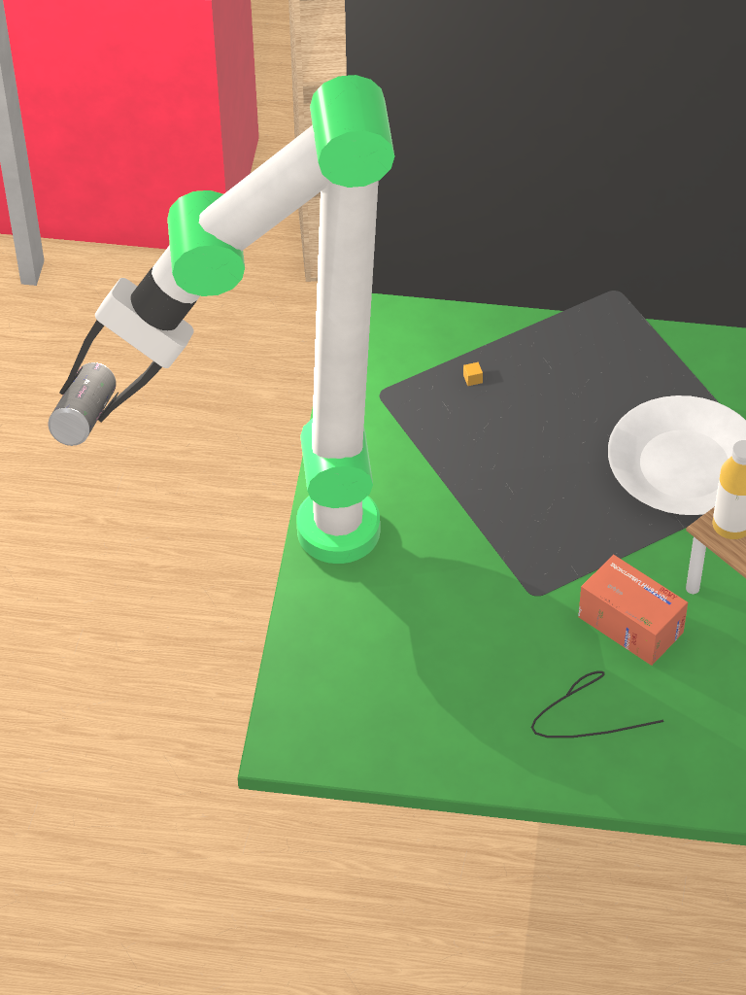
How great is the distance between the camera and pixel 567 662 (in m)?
3.222

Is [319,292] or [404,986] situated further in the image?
[404,986]

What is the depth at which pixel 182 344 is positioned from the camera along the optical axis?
300.4cm

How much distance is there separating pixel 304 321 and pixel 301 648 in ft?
4.703

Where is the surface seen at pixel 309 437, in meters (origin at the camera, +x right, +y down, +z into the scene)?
(-0.084, -0.079, 3.232)

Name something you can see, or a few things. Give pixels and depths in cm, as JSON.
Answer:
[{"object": "can", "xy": [82, 404], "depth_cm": 304.8}]

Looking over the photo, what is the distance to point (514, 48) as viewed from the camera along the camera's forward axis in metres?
3.516

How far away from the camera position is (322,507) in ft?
10.757

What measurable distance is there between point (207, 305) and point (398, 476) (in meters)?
1.269

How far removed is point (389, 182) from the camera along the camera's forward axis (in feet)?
12.316

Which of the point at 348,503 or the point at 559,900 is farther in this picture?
the point at 559,900

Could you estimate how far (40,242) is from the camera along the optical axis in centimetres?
462.4

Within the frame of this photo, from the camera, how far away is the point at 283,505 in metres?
4.293

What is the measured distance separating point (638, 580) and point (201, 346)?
4.998 feet

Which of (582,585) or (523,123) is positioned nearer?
(582,585)

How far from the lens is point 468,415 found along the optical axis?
137.50 inches

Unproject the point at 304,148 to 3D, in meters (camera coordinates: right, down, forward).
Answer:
(-0.078, -0.399, 2.800)

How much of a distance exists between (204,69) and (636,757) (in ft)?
5.688
